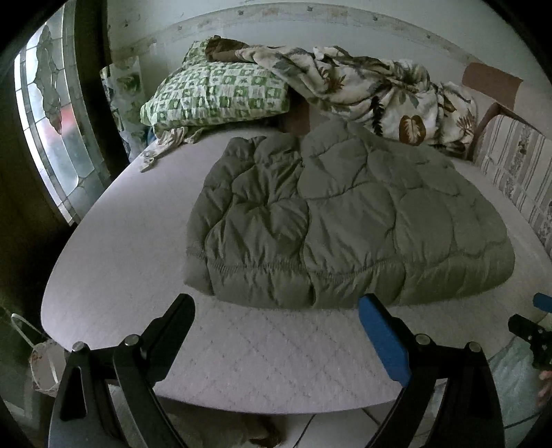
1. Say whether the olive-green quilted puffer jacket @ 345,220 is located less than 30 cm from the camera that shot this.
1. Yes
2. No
1.
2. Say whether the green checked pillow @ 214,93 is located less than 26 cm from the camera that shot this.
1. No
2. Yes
1.
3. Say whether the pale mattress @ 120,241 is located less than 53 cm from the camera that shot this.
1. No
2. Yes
2.
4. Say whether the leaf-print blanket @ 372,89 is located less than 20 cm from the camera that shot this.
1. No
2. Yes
1.
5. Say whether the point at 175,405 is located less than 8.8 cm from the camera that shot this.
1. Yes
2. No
2.
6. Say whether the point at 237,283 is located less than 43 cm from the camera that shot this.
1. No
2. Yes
2.
